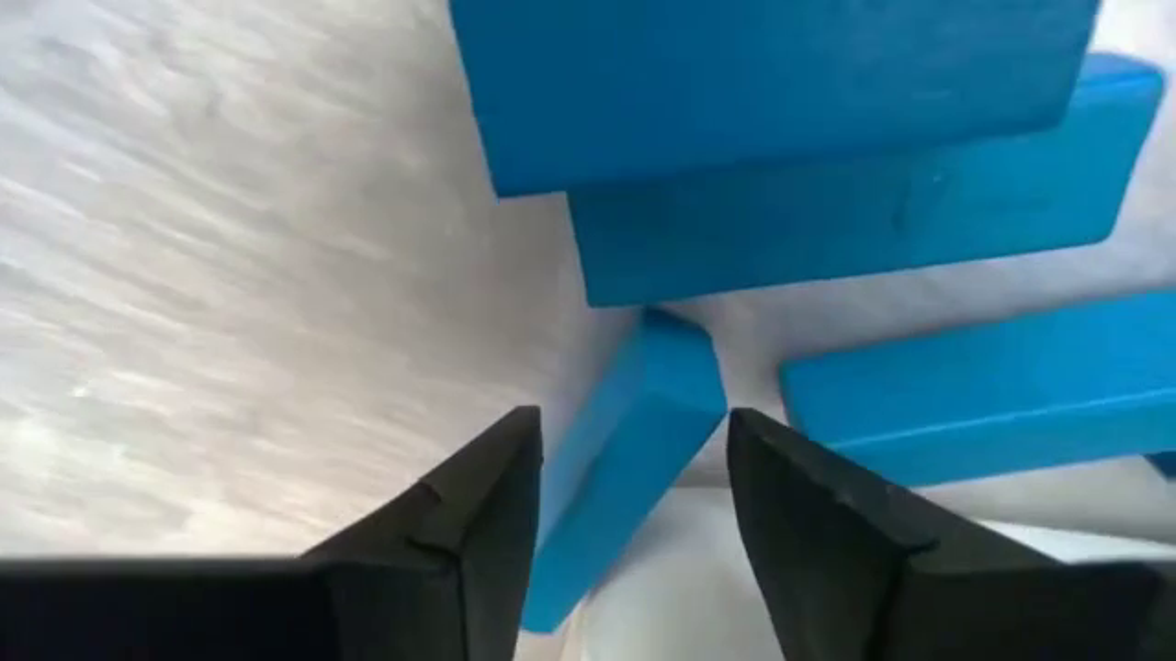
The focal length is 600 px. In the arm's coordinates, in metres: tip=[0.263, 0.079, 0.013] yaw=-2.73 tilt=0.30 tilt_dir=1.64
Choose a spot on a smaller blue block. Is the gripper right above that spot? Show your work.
Smaller blue block: at (642, 414)
Spot straight below the gripper: (646, 434)
Offset right in the image ≈ -0.001 m
Offset up in the image ≈ 0.012 m
Image right, in the arm's axes = (cos(yaw), sin(yaw)) = (cos(-2.73), sin(-2.73)) = (-0.916, -0.400)
Image up, in the arm's axes = (-sin(yaw), cos(yaw)) = (0.400, -0.916)
Move = offset right * image right + offset up * image up = -0.001 * (-0.916, -0.400) + 0.012 * (0.400, -0.916) = (0.006, -0.011) m
Target = tip + move = (0.263, 0.079) + (0.006, -0.011) = (0.269, 0.068) m
Length of the move = sqrt(0.006^2 + (-0.011)^2) = 0.013 m
Lined up (within 0.02 m)? 0.013 < 0.02, so yes
